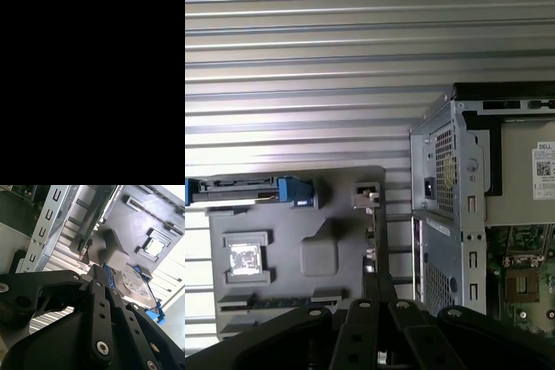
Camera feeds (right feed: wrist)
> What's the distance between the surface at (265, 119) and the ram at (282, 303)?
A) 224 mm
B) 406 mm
A
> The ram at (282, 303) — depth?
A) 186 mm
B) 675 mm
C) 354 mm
C
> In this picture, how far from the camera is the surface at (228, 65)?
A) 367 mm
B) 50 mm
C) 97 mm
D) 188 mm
A
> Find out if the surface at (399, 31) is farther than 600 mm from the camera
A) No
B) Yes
A
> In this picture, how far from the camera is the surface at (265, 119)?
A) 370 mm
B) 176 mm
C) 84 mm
A
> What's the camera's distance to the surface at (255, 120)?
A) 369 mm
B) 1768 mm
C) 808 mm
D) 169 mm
A
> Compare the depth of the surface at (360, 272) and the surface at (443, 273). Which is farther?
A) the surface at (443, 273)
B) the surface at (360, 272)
B
